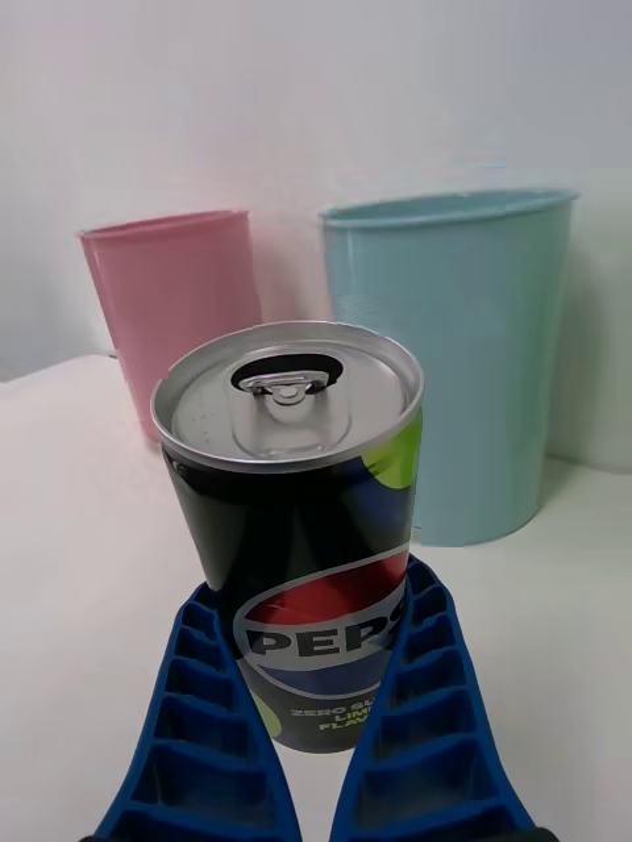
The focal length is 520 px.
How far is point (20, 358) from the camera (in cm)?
113.3
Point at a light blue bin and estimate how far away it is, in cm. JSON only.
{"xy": [479, 299], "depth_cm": 28.6}
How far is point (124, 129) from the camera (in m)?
0.61
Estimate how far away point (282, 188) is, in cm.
51.0
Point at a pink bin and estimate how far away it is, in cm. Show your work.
Position in the image: (157, 294)
Endpoints: (112, 338), (255, 294)
Size in pixels = √((255 - 112)² + (338 - 294)²) = 150 px
Real size ≈ 14.2 cm
Distance = focal length × real size / size in pixels = 520 × 14.2 / 150 = 49.2 cm
